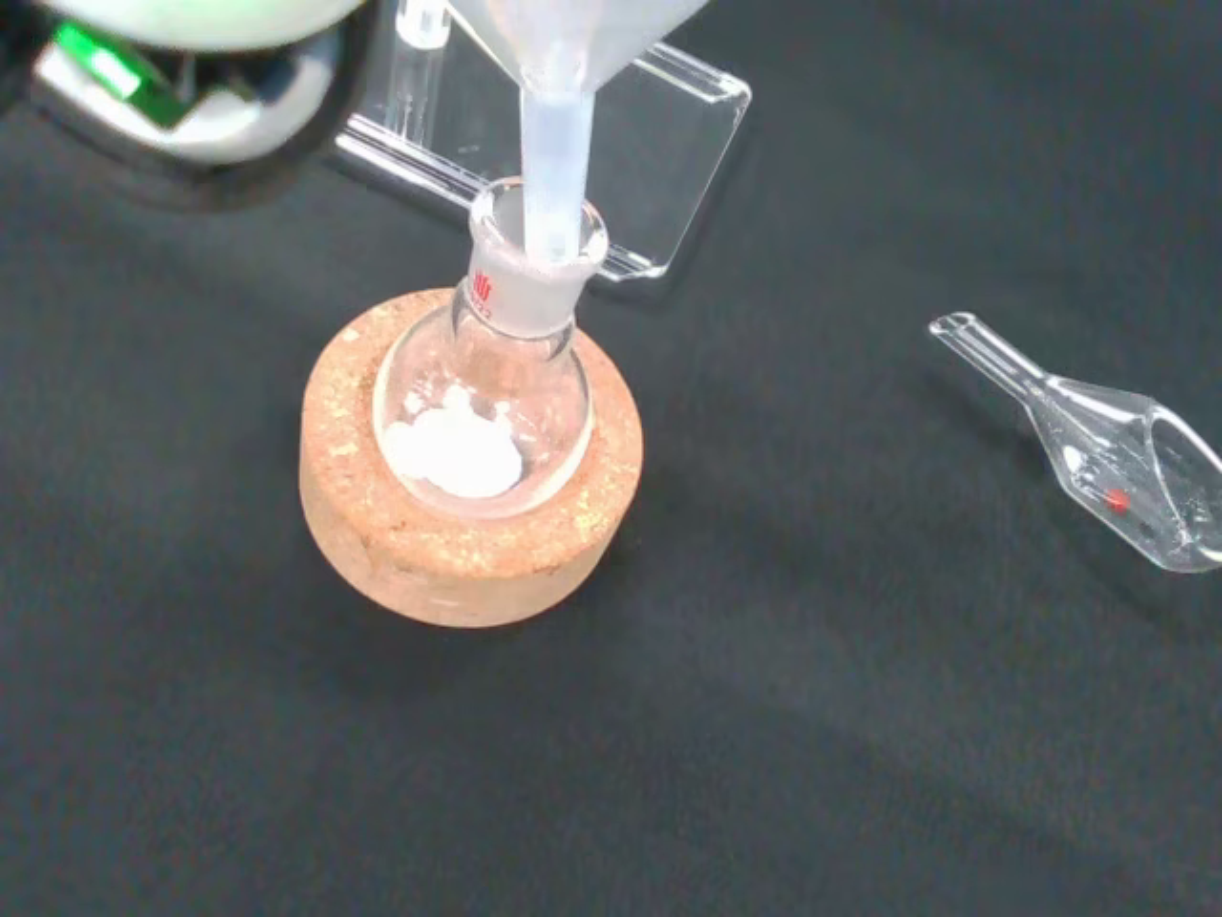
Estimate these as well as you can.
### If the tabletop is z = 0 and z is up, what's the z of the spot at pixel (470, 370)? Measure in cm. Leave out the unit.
5.6

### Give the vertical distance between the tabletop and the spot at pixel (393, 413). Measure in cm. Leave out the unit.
3.6

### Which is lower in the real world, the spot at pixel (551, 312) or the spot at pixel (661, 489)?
spot at pixel (661, 489)

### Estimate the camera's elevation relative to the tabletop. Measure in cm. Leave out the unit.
25.5

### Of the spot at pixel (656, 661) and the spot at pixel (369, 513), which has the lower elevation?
spot at pixel (656, 661)

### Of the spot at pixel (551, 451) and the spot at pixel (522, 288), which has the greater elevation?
spot at pixel (522, 288)

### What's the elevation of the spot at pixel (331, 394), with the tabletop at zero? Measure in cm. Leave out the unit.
2.9

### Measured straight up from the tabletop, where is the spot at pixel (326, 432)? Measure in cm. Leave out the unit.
2.9

